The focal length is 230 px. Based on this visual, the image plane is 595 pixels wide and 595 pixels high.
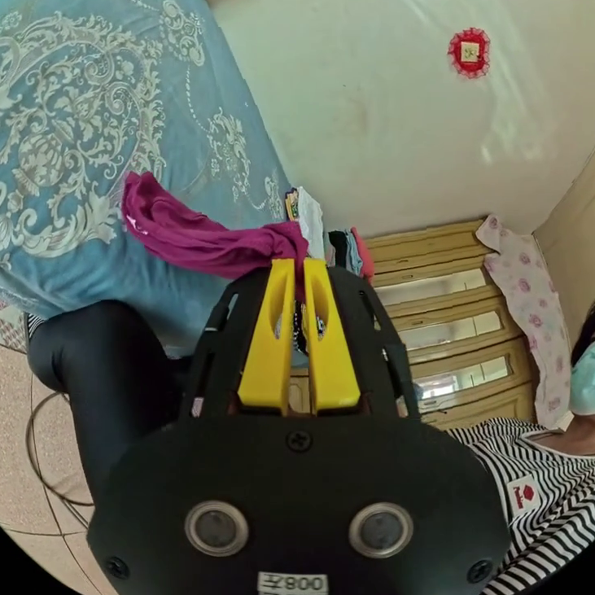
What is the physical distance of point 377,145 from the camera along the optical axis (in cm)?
141.9

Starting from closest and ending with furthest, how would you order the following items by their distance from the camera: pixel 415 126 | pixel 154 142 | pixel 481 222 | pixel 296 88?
pixel 154 142
pixel 296 88
pixel 415 126
pixel 481 222

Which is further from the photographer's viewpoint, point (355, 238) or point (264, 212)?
point (355, 238)

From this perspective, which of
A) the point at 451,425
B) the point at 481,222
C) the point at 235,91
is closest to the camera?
the point at 235,91

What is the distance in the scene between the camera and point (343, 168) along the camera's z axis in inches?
64.52

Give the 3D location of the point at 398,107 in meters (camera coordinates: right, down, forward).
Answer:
(0.685, -1.247, 1.100)

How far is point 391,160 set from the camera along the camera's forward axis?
1.55m

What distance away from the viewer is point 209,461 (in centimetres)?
4.7

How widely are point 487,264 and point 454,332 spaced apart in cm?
86.5

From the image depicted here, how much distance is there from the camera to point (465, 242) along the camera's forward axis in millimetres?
2196

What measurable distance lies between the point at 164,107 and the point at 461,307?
2.75 meters

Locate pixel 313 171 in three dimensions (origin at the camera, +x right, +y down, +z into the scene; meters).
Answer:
(0.132, -1.008, 1.662)

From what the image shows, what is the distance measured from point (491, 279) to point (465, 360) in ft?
3.13

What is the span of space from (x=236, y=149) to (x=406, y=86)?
1.17 meters

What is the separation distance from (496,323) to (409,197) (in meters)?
1.66

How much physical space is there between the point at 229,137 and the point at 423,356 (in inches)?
93.06

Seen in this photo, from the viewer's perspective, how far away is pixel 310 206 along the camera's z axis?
167.4 centimetres

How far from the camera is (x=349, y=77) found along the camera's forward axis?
0.94 metres

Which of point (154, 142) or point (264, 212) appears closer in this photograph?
point (154, 142)

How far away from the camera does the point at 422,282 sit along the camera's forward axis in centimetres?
227.6

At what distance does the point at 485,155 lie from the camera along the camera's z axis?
136.1 centimetres

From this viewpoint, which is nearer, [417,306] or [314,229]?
[314,229]

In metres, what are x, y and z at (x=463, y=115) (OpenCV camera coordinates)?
(1.235, -1.286, 1.056)
